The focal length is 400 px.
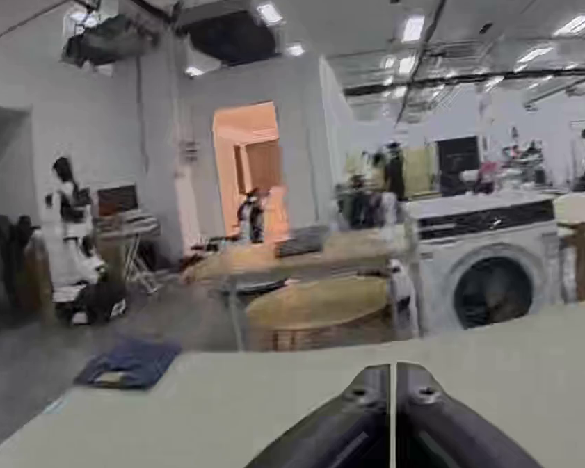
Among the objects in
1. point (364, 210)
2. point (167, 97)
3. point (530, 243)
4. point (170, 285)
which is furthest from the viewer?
point (167, 97)

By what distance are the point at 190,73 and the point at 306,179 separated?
2.796m

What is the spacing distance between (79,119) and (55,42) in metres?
1.301

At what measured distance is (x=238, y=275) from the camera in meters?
1.612

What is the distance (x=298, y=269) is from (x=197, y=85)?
19.259ft

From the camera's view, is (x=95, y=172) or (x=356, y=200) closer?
(x=356, y=200)

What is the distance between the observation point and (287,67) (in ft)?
20.309

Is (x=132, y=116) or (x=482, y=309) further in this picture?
(x=132, y=116)

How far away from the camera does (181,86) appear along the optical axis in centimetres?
623.5

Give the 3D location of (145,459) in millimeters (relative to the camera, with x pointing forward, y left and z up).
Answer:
(685, 310, -440)

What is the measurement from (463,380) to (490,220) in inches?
31.11

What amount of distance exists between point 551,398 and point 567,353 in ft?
0.617

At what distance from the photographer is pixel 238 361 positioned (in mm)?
1120

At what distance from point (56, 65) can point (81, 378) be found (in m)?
5.113

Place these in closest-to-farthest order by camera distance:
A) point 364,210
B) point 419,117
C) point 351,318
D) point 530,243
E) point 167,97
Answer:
point 530,243 < point 351,318 < point 364,210 < point 167,97 < point 419,117

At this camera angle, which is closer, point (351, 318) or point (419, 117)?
point (351, 318)

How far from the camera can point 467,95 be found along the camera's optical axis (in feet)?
22.447

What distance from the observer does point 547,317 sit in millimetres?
952

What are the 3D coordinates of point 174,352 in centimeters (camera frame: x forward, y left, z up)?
(119.0, 37.5, -36.8)

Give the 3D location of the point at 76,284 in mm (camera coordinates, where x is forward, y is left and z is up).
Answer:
(3645, 2166, -526)

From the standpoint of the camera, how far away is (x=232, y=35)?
513.4 centimetres

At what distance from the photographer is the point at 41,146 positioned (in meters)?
4.349

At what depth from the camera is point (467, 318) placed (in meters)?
1.487
